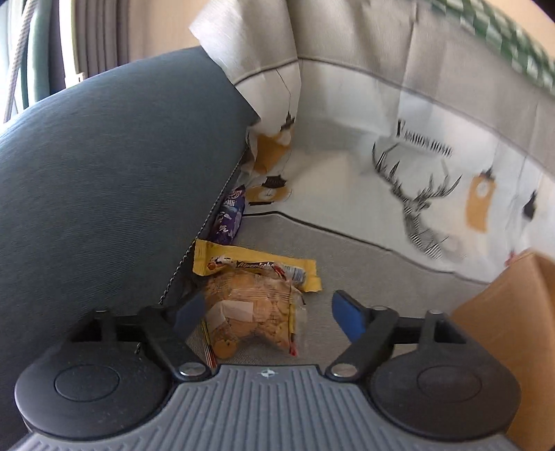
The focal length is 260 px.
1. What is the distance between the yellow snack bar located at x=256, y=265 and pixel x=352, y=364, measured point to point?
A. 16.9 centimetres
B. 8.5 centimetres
A
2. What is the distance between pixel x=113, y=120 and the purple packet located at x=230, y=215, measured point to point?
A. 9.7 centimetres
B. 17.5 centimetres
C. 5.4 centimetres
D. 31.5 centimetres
B
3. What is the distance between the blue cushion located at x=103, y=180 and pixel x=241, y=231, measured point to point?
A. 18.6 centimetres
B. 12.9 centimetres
A
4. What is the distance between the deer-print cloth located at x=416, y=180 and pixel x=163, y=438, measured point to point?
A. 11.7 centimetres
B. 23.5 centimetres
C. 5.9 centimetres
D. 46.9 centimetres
D
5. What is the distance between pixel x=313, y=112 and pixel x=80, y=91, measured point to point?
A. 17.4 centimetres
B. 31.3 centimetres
B
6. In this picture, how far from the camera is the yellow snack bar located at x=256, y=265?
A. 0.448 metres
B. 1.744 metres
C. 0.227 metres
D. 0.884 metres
C
